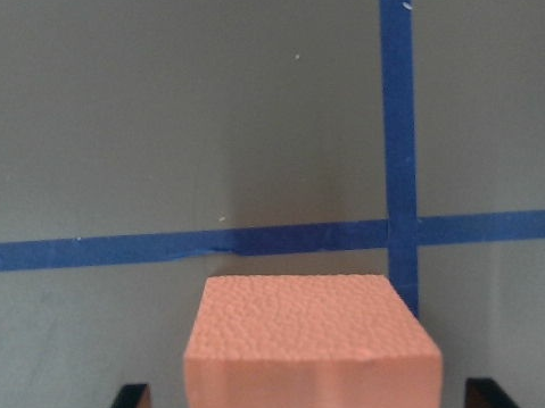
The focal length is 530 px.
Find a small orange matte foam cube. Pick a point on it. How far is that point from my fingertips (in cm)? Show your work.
Where the fingertips would meet: pixel (304, 394), depth: about 16.0 cm
Small orange matte foam cube: pixel (314, 372), depth: about 12.3 cm
Ahead = object depth - fingertip depth = 12.3 - 16.0 = -3.7 cm
Right of the fingertips: about -0.1 cm
Down from the fingertips: about -1.9 cm
Straight-line distance = sqrt(ahead^2 + right^2 + down^2) = sqrt((-3.7)^2 + (-0.1)^2 + (-1.9)^2) = 4.2 cm
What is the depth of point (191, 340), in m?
0.13
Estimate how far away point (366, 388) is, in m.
0.12
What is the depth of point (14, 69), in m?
0.17
